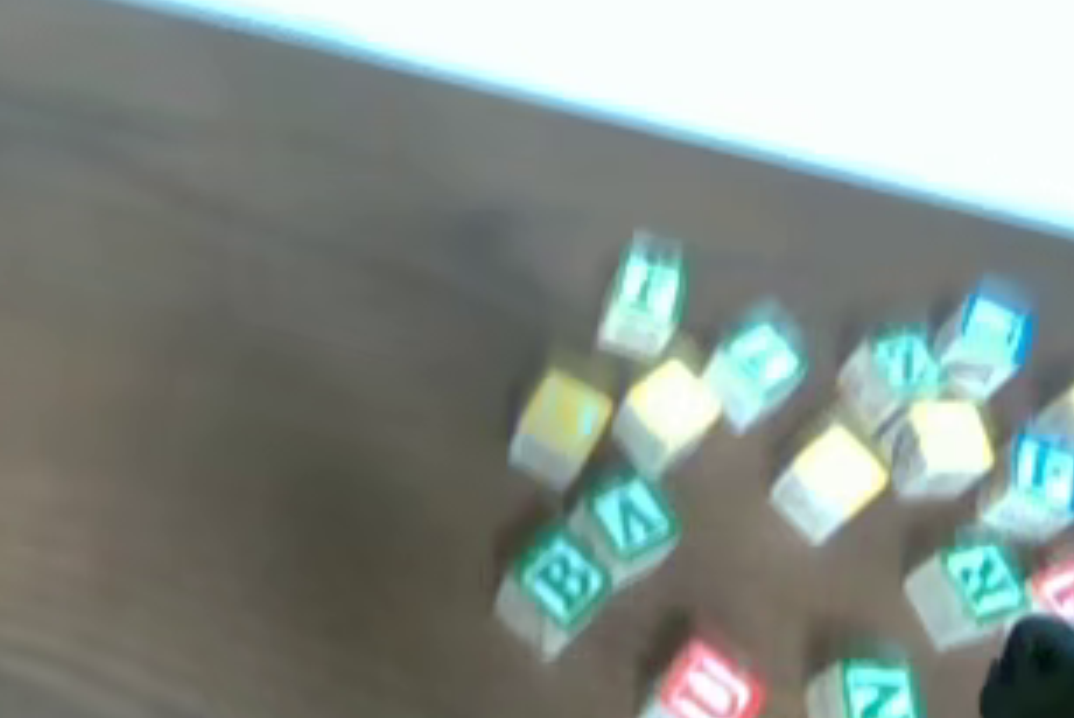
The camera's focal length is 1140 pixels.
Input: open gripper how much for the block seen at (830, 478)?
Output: Something like 45 millimetres.
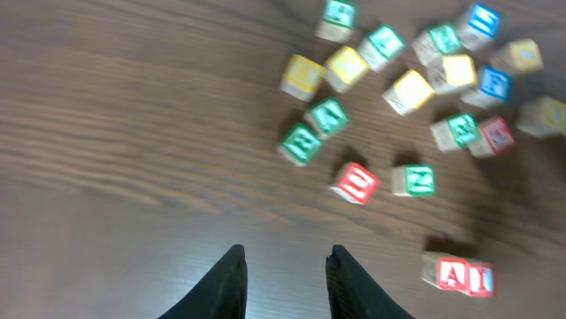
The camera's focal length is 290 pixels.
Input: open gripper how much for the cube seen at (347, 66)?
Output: Something like 41 millimetres.
